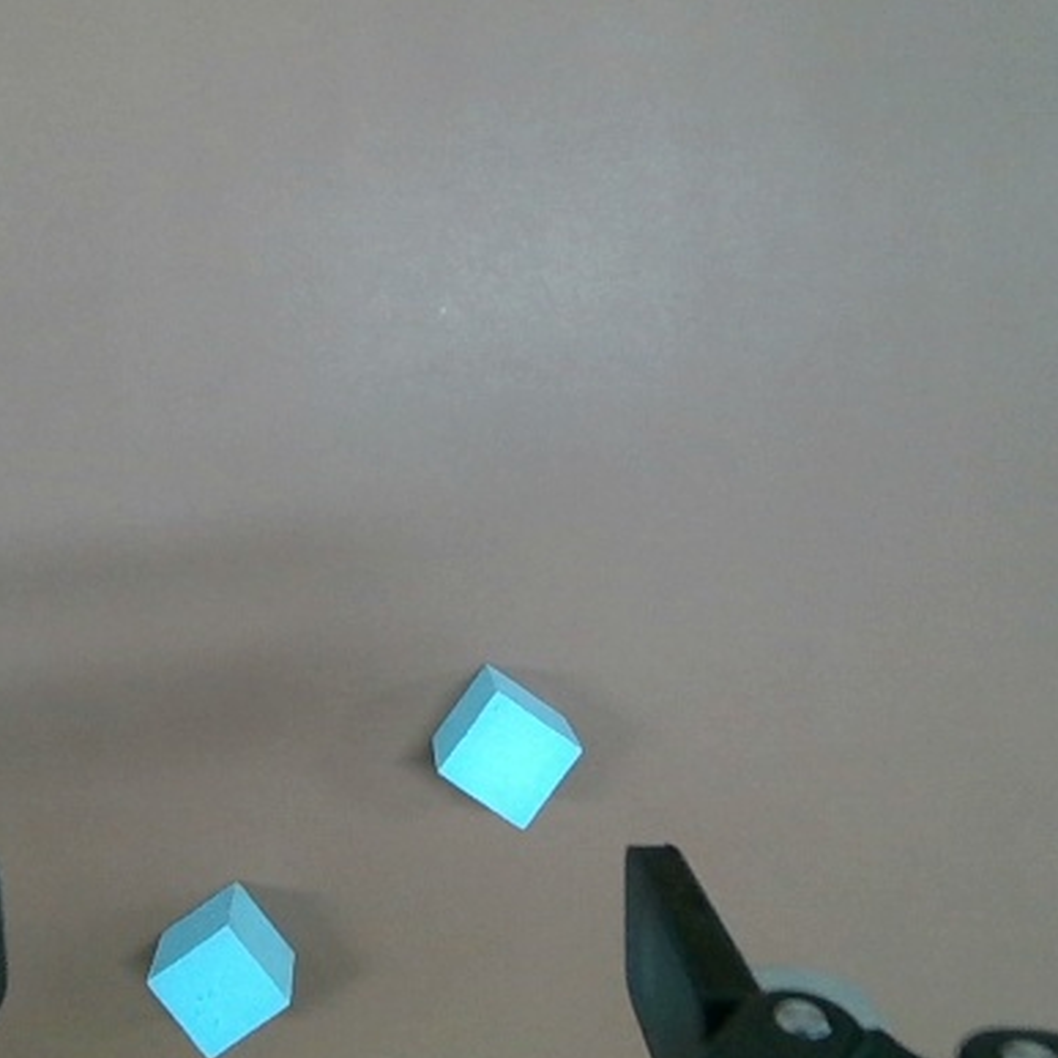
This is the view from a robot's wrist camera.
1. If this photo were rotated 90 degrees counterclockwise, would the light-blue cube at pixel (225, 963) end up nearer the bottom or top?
bottom
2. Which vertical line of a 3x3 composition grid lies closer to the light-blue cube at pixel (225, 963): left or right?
left
